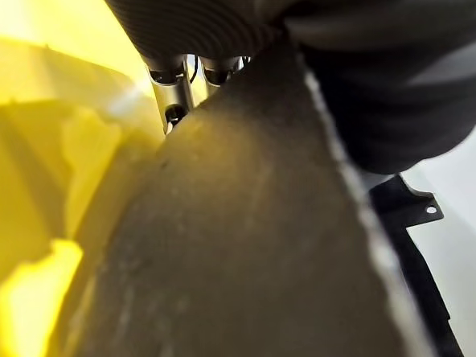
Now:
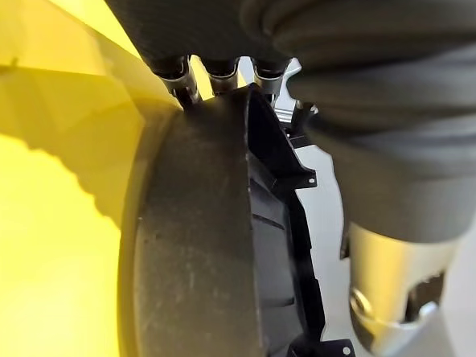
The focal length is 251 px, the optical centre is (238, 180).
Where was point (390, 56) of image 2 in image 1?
on the gripper
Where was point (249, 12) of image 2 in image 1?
on the gripper
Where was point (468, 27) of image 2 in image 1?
on the gripper
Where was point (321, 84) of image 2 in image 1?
on the gripper
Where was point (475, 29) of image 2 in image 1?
on the gripper
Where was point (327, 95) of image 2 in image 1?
on the gripper
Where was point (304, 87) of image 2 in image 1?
on the gripper
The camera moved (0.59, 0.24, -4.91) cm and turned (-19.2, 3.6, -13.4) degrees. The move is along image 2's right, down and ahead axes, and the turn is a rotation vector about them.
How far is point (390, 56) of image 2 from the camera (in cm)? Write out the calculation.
In image 1: it moves with the camera, so can't triangulate
Estimated depth ≈ 4.4 cm
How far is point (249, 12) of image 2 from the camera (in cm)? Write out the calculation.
In image 1: it moves with the camera, so can't triangulate
Estimated depth ≈ 5.8 cm
